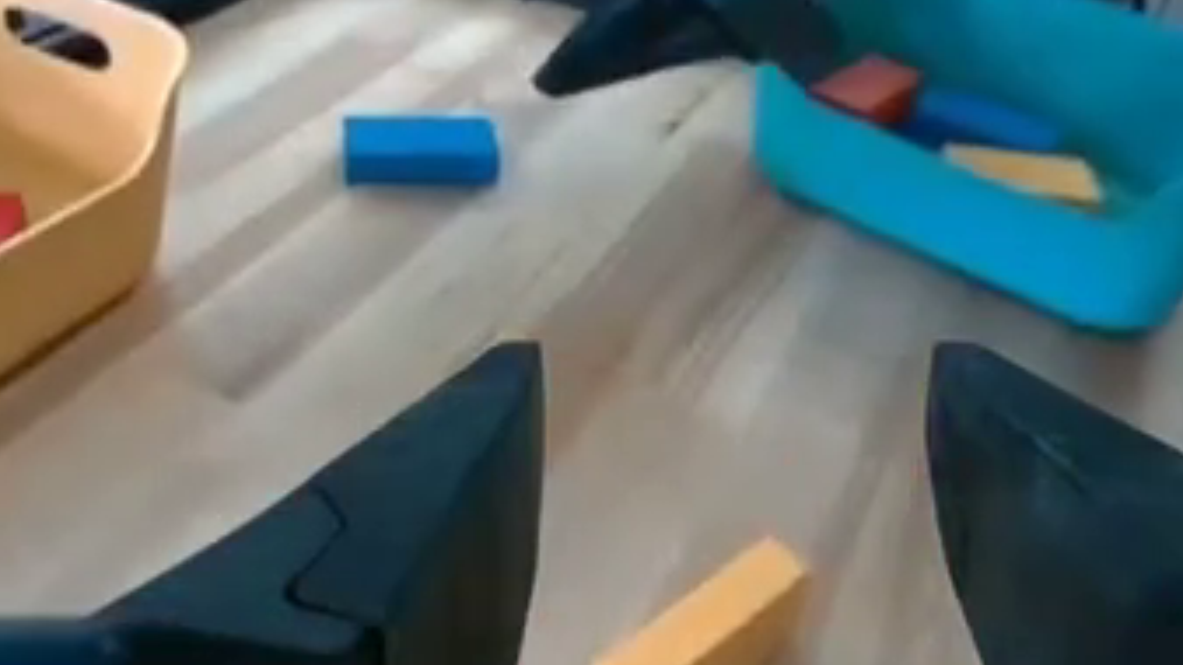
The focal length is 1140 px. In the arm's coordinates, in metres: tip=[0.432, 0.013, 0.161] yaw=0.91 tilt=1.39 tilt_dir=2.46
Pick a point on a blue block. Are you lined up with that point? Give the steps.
Blue block: pixel (400, 145)
Going straight down, the gripper lands: below the picture
Gap right in the picture ~ -0.087 m
Gap up in the picture ~ 0.307 m
Picture right, in the arm's axes = (cos(yaw), sin(yaw)) = (cos(0.91), sin(0.91)) = (0.614, 0.790)
Picture up, in the arm's axes = (-sin(yaw), cos(yaw)) = (-0.790, 0.614)
Move = gap right * picture right + gap up * picture up = -0.087 * (0.614, 0.790) + 0.307 * (-0.790, 0.614) = (-0.296, 0.120) m
Target = tip + move = (0.432, 0.013) + (-0.296, 0.120) = (0.136, 0.133) m
Length of the move = sqrt((-0.296)**2 + 0.120**2) = 0.319 m
Lined up (within 0.02 m)? 0.319 >= 0.02, so no
